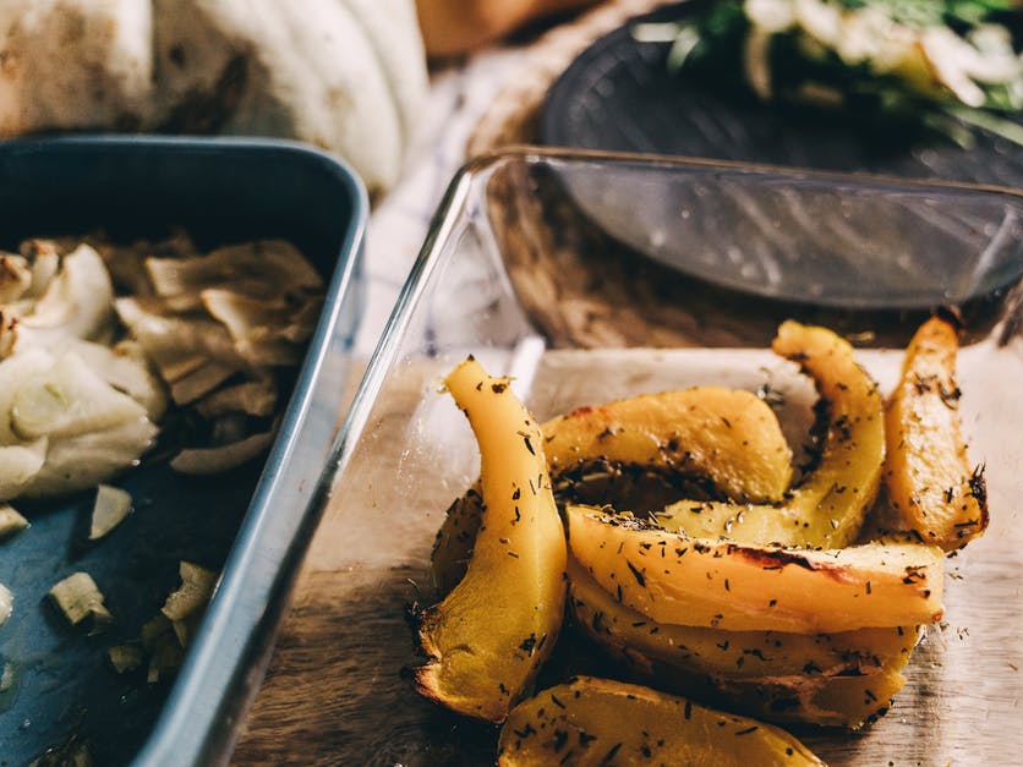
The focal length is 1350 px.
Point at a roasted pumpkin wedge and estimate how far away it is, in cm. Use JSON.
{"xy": [758, 578], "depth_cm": 33.7}
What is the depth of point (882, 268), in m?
0.49
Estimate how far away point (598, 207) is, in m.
0.50
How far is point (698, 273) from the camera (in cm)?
49.8
